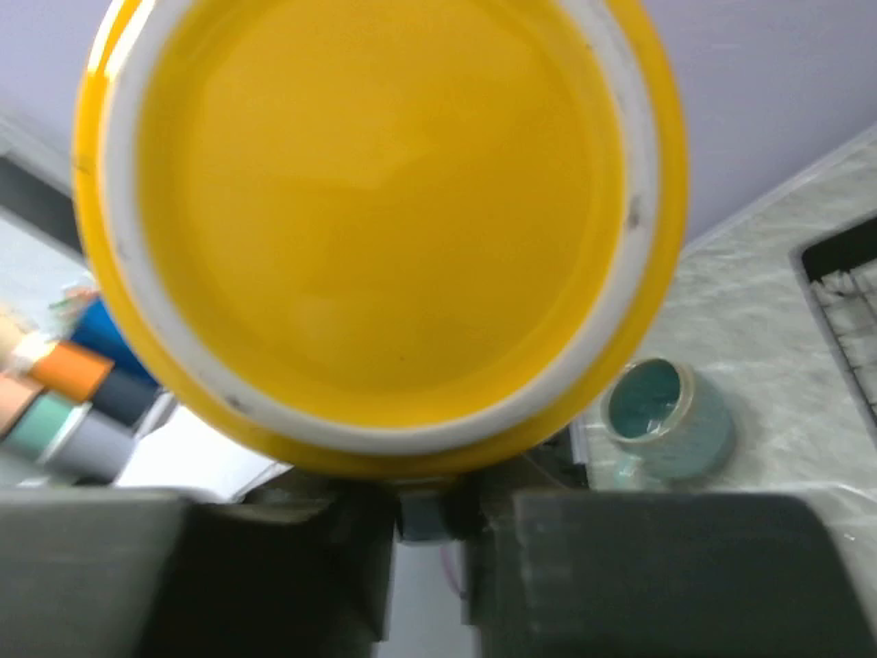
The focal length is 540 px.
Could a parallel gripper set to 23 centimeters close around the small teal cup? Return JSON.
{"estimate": true}

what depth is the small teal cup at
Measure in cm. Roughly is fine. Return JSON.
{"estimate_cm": 46}

